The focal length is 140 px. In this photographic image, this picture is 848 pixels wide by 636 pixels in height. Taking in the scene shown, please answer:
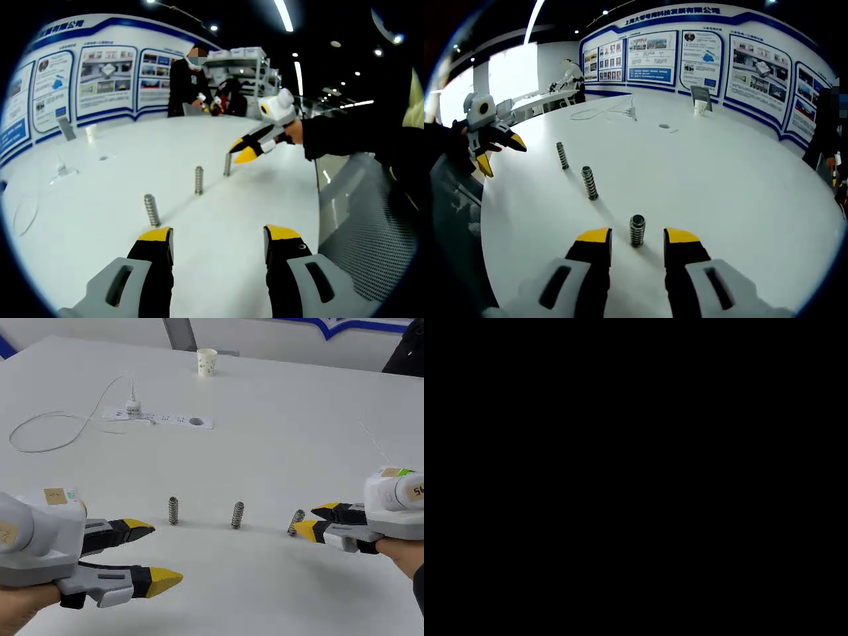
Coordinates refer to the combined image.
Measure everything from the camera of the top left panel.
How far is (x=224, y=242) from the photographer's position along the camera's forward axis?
6.99 inches

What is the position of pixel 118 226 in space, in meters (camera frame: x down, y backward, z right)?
(0.102, -0.169, -0.155)

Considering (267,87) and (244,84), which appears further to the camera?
(267,87)

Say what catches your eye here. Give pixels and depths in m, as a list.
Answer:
- table (185, 143): 0.568 m

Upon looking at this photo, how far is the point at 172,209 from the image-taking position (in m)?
0.227

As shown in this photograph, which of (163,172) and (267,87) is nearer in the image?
(163,172)

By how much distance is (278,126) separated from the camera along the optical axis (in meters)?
0.283

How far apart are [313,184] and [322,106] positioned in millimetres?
5757

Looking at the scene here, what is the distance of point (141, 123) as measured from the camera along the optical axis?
0.921 meters

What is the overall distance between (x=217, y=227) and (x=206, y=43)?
3.643 metres

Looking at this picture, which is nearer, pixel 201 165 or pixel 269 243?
pixel 269 243

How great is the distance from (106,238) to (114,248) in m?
0.026

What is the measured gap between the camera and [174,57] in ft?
6.511

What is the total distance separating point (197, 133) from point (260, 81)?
7.568ft

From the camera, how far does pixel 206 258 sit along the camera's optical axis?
0.150m

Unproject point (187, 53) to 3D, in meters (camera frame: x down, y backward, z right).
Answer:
(-2.172, -2.151, -0.569)

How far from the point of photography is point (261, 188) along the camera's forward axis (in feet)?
1.019

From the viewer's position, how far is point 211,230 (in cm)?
19.5
